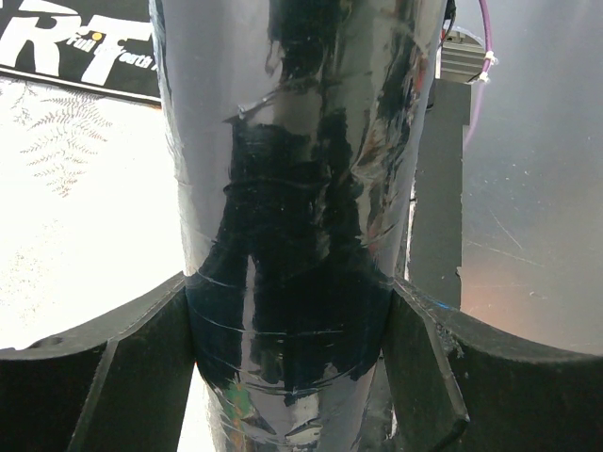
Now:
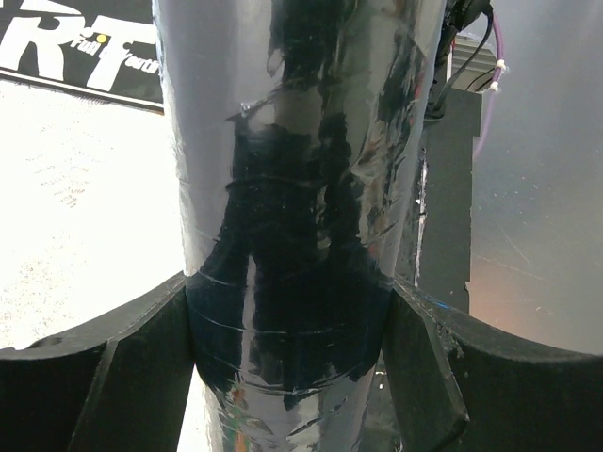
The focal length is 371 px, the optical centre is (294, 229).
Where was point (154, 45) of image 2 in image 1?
[148, 42]
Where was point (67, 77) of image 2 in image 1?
[62, 73]
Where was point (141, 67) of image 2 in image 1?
[135, 62]
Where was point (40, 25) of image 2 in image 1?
[37, 25]
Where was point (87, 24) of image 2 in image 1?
[83, 23]
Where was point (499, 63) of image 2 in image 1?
[489, 55]
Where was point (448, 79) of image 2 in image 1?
[437, 71]
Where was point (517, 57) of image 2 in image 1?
[505, 48]
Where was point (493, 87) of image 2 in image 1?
[482, 77]
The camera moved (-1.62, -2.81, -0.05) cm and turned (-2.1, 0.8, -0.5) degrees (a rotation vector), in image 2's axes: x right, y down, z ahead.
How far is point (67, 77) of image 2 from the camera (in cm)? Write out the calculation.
Same point in image 1: (62, 73)
Lens distortion: small
Without the rotation = (62, 73) rotated by (2.1, -0.8, 0.5) degrees = (52, 53)
Disparity in y = 53 − 77 = -24 px
Pixels from centre = 53 − 229 = -176 px
Depth = (focal length × move down − pixels from centre × move ahead) ÷ disparity = (371 × (-2.81) − (-176) × (-0.05)) ÷ (-24) = (-1042.51 − 8.8) ÷ (-24) = -1051.31 ÷ (-24) = 43.8 cm
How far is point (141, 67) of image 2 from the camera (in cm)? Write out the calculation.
Same point in image 1: (135, 62)
Lens distortion: small
Without the rotation = (135, 62) rotated by (2.1, -0.8, 0.5) degrees = (128, 43)
Disparity in y = 43 − 67 = -24 px
Pixels from centre = 43 − 229 = -186 px
Depth = (focal length × move down − pixels from centre × move ahead) ÷ disparity = (371 × (-2.81) − (-186) × (-0.05)) ÷ (-24) = (-1042.51 − 9.3) ÷ (-24) = -1051.81 ÷ (-24) = 43.8 cm
